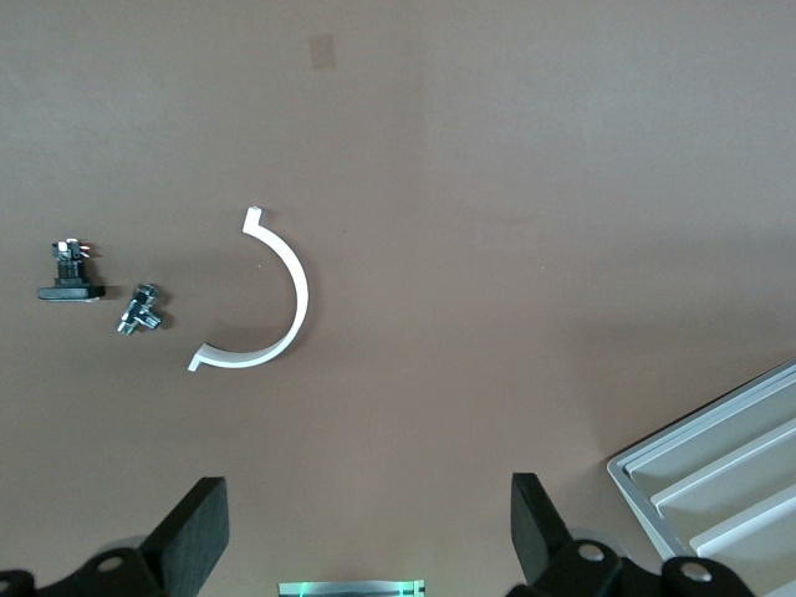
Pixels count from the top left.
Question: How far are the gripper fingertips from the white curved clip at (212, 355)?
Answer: 42.2 cm.

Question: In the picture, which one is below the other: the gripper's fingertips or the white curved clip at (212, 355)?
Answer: The gripper's fingertips.

